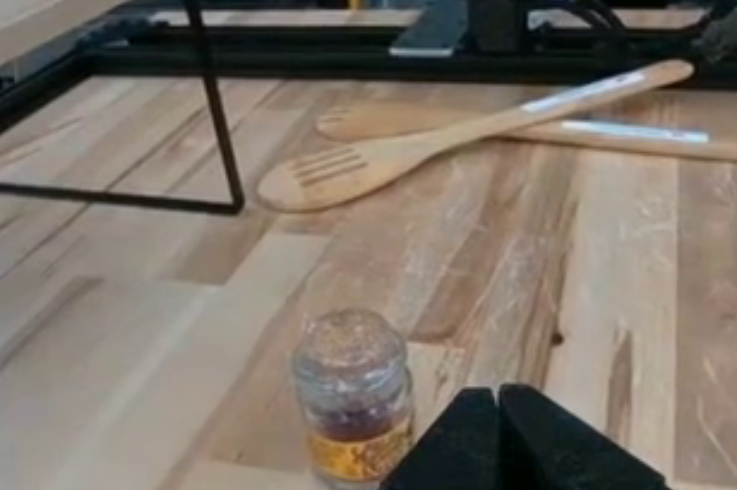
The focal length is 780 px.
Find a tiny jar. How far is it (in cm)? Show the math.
Pixel: (354, 354)
Opposite edges: (302, 407), (409, 393)
Size in pixels = sqrt((409 - 302)^2 + (407 - 393)^2) = 108 px
Actual size: about 3.7 cm
Distance from the camera = focal length * actual size / size in pixels = 780 * 3.7 / 108 = 26.7 cm
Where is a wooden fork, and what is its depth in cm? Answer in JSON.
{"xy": [315, 181], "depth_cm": 46.6}
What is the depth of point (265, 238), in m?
0.438
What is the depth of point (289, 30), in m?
0.694
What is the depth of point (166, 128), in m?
0.584
